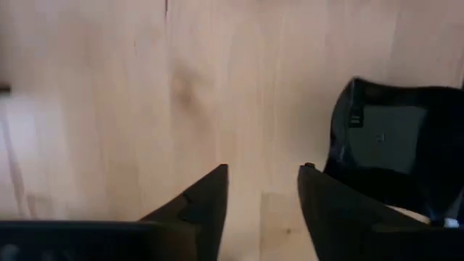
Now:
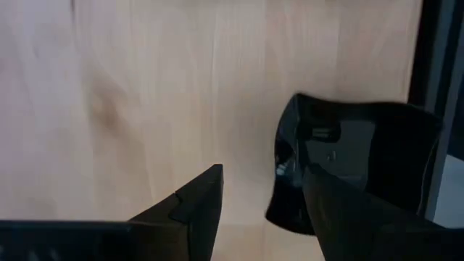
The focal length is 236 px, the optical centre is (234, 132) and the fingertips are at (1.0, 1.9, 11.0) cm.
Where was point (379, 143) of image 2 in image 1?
[427, 126]
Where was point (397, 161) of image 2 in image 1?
[445, 146]
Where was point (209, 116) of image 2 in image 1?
[272, 98]
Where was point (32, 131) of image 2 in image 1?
[124, 108]
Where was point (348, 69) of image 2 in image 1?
[402, 57]
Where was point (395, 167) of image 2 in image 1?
[442, 151]
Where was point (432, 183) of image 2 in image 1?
out of view
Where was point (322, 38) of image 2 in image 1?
[380, 30]
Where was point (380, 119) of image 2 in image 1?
[432, 105]
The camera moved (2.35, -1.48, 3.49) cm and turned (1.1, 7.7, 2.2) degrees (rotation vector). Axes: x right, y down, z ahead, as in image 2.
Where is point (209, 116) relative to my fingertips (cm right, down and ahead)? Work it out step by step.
Same point in image 1: (272, 98)
Lens distortion: small
Without the rotation = (272, 98) rotated by (-1.1, -7.7, -2.2) degrees = (239, 102)
Disparity in x = 239 - 209 = 30 px
Pixels from centre = 239 - 234 = 5 px
Depth = (focal length × move right - pixels from centre × move ahead) / disparity = (236 × 2.35 - 5 × 3.49) / 30 = (554.6 - 17.45) / 30 = 537.15 / 30 = 17.9 cm
Right of the camera = (x - centre x) × depth / focal length = (209 - 234) × 17.9 / 236 = -1.9 cm
Down from the camera = (y - centre y) × depth / focal length = (116 - 132) × 17.9 / 236 = -1.2 cm
From the fingertips = (right, down, depth) - fingertips = (-1.9, -1.2, 17.9) - (1.0, 1.9, 11.0) = (-2.9, -3.1, 6.9) cm
Between the fingers? no
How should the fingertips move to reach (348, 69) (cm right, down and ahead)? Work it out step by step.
Same point in image 1: (402, 57)
Lens distortion: small
Without the rotation = (402, 57) rotated by (-1.1, -7.7, -2.2) degrees = (355, 62)
Disparity in x = 355 - 348 = 7 px, too small to triangulate
Estimated depth ≈ 16.5 cm
Right of the camera ≈ 8.1 cm
Down from the camera ≈ -4.5 cm
From the fingertips = (right, down, depth) - fingertips = (8.1, -4.5, 16.5) - (1.0, 1.9, 11.0) = (7.1, -6.4, 5.5) cm
Between the fingers? no
